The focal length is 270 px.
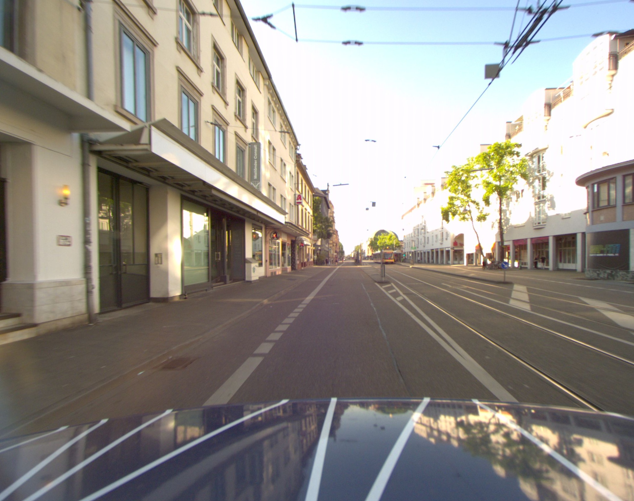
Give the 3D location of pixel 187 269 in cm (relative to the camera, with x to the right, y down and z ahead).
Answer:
(-443, 68, 978)

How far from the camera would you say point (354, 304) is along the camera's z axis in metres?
13.2

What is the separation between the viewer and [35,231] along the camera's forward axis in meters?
5.25

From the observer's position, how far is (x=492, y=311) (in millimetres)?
11259

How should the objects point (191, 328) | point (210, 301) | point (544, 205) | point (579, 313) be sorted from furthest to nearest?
point (544, 205) > point (579, 313) > point (210, 301) > point (191, 328)

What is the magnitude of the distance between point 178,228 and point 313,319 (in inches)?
212

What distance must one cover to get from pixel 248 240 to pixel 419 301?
9.84 metres

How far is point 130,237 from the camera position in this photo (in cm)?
833

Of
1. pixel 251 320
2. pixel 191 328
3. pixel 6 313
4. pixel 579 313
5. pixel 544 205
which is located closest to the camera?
pixel 6 313

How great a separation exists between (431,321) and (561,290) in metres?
19.4

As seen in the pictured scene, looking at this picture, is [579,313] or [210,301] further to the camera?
[579,313]

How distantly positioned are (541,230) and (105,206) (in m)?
34.8

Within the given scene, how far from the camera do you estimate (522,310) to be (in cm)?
1174

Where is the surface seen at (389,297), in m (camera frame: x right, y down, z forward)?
(4.36, 2.75, 15.81)

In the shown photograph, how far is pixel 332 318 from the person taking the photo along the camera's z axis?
393 inches

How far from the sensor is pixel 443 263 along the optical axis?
55.6 m

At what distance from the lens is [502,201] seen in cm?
2721

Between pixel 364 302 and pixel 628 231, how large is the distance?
1549cm

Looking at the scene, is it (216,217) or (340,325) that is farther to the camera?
(216,217)

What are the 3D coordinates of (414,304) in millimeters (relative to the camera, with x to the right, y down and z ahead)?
(4776, 2650, 12972)

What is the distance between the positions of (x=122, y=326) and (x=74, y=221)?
2464 millimetres

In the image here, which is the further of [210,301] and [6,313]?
[210,301]

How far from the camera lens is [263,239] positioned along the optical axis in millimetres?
18300
